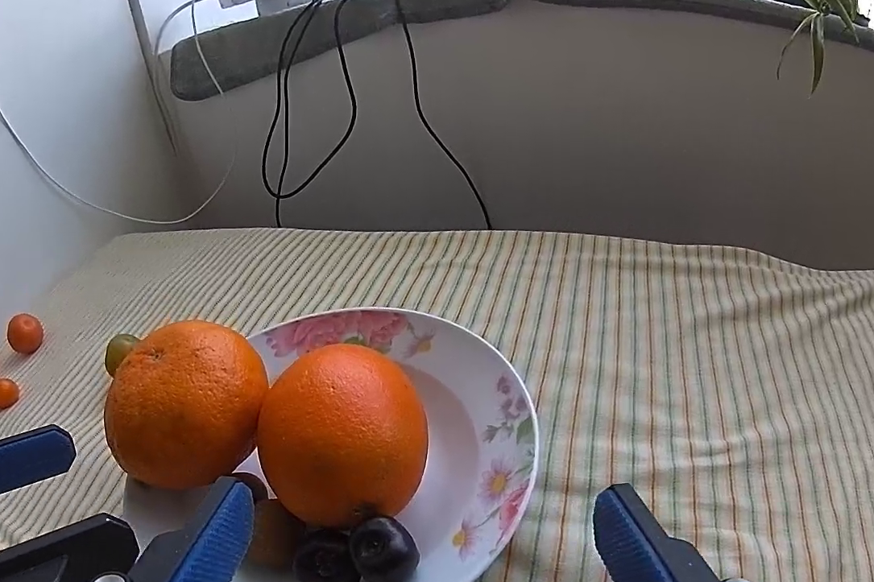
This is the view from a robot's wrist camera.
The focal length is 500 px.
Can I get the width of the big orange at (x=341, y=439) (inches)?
2.4

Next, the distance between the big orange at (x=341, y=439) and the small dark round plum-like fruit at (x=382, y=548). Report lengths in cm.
3.7

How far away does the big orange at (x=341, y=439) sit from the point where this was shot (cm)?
15.6

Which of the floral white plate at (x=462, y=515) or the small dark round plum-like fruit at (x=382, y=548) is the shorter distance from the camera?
small dark round plum-like fruit

